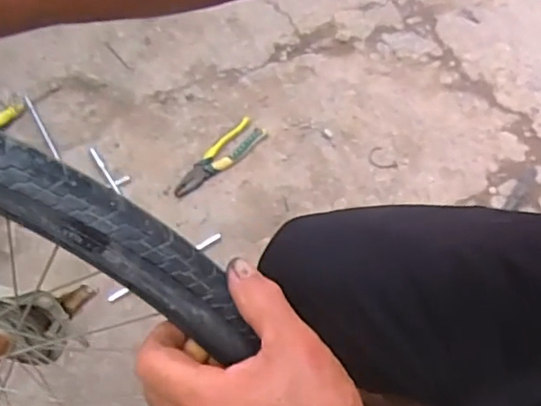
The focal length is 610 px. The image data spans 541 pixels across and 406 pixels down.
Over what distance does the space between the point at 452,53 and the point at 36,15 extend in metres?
1.020

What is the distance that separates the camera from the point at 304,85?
1172 millimetres

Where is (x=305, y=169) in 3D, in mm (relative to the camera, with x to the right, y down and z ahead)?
(60, -58, 1031)

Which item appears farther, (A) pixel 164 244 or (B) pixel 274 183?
(B) pixel 274 183

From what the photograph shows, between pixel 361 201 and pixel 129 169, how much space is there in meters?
0.401

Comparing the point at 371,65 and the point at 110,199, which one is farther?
the point at 371,65

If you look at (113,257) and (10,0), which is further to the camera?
(113,257)

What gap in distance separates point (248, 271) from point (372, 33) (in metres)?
1.002

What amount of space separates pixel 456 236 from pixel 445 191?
1.527 feet

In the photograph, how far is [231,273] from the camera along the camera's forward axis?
34.6cm

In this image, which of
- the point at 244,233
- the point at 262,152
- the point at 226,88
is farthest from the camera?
the point at 226,88

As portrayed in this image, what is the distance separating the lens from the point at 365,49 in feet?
3.993

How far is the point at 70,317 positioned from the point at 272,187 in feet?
1.744

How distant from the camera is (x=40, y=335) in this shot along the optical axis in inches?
20.80

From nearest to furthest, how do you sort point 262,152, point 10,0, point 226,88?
point 10,0 → point 262,152 → point 226,88

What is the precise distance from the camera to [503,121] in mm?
1066

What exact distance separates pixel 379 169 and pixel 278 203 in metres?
0.183

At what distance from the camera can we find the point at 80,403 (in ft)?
2.637

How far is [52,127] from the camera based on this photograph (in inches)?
44.92

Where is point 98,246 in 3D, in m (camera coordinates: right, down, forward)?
(-0.093, 0.024, 0.330)

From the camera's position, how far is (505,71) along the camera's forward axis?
114.3cm

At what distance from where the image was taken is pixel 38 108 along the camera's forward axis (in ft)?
3.805

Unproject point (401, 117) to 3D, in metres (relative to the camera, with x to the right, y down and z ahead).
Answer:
(0.234, -0.153, 1.092)
